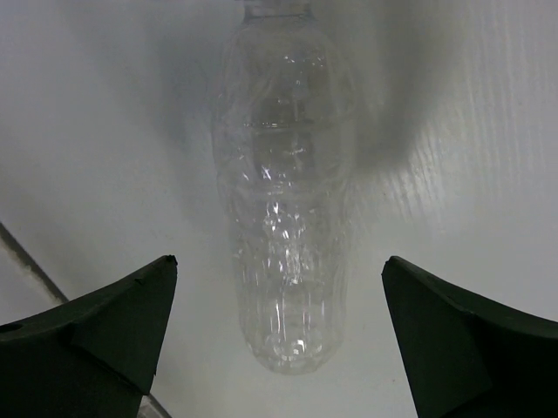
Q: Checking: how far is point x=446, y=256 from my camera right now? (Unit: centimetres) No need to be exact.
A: It's about 21 cm away.
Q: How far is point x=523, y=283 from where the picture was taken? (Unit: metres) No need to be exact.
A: Around 0.21 m.
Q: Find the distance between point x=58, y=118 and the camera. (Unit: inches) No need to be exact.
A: Somewhere near 8 in.
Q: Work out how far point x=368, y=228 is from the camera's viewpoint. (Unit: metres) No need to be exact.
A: Estimated at 0.21 m.
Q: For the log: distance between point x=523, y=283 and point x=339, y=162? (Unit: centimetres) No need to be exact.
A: 14 cm
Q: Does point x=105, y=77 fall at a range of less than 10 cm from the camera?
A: No.
